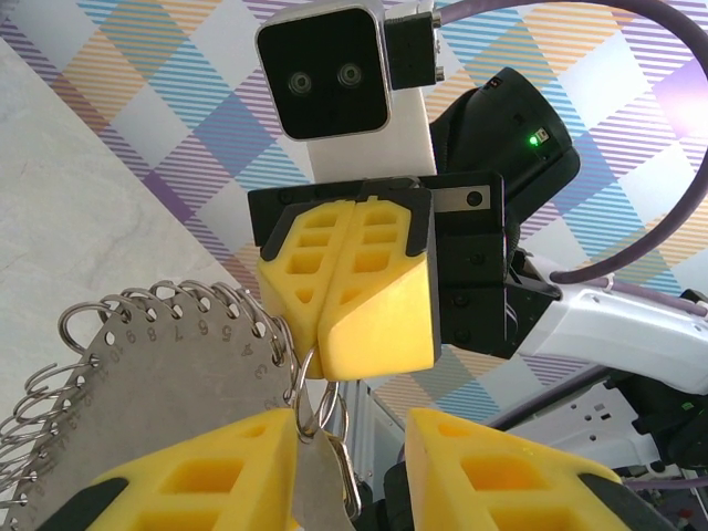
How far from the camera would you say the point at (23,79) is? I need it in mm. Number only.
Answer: 519
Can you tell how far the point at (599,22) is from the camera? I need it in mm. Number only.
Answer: 543
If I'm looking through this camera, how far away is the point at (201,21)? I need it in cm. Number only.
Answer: 57.6
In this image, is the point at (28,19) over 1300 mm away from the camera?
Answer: No
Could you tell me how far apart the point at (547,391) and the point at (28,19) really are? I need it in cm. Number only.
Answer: 98.7
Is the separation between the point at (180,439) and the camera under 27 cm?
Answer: Yes
